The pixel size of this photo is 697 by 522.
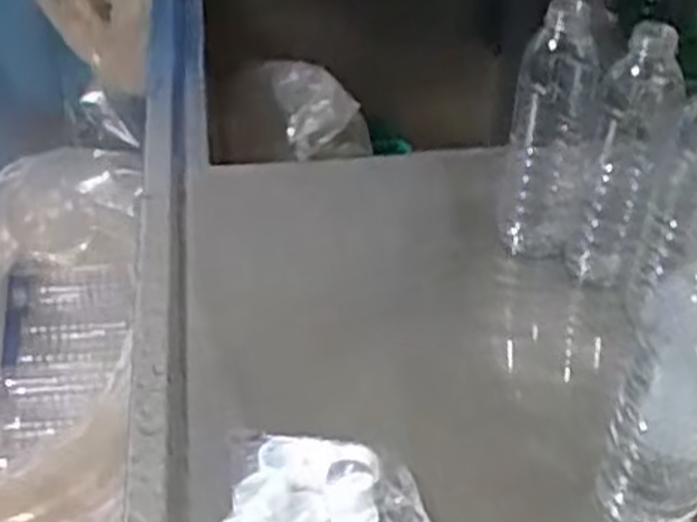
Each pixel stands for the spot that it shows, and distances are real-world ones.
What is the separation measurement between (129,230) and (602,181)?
0.658 m

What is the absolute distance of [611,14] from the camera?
1.195 m

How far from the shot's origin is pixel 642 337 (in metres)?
0.518

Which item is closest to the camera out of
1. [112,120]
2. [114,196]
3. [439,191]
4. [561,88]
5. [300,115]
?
[561,88]

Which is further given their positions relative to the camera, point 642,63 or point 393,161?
point 393,161

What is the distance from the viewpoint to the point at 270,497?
576mm

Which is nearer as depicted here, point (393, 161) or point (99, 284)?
point (393, 161)

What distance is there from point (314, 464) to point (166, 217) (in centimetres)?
38.9

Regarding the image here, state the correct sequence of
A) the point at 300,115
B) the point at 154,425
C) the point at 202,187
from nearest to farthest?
the point at 154,425, the point at 202,187, the point at 300,115

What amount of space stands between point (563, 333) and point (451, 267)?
11.9cm

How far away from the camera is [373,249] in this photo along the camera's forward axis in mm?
1022

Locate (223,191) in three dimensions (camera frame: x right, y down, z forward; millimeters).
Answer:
(-116, -64, 894)

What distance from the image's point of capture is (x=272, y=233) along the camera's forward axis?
0.973m

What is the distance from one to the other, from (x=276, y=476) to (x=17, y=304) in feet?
3.327

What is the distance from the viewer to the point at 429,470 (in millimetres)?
930

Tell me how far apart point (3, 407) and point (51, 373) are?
0.082 meters

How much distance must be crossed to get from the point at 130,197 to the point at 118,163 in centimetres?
6.4

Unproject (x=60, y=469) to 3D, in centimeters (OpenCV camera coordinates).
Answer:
(-31.6, 22.8, 106.7)

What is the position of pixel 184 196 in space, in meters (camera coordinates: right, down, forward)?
(-0.150, -0.059, 0.887)

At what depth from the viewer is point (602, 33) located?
46.96 inches

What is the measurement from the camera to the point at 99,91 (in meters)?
1.732

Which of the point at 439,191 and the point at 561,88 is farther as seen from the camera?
the point at 439,191

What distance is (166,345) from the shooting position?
2.359 ft
